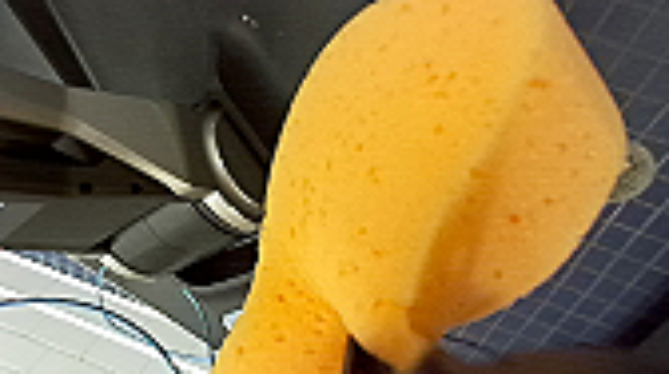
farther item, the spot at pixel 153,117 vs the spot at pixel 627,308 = the spot at pixel 627,308
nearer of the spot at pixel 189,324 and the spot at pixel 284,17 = the spot at pixel 284,17
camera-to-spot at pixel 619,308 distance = 28.6 inches
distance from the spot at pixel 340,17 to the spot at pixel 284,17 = 1.9 inches
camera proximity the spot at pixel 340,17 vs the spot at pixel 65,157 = the spot at pixel 65,157
